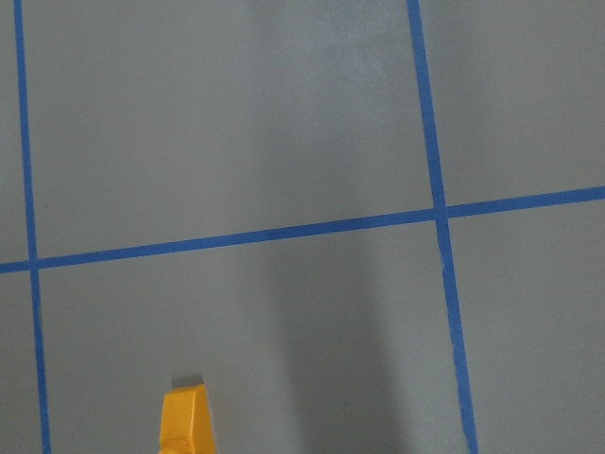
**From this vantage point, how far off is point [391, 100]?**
Somewhere near 38 centimeters.

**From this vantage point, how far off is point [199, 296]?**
Somewhere near 41 centimeters.

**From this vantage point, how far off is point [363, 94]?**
Somewhere near 38 centimeters.

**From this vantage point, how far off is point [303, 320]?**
Somewhere near 39 centimeters.

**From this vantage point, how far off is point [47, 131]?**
Somewhere near 45 centimeters.

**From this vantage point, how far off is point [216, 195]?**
Somewhere near 41 centimeters.

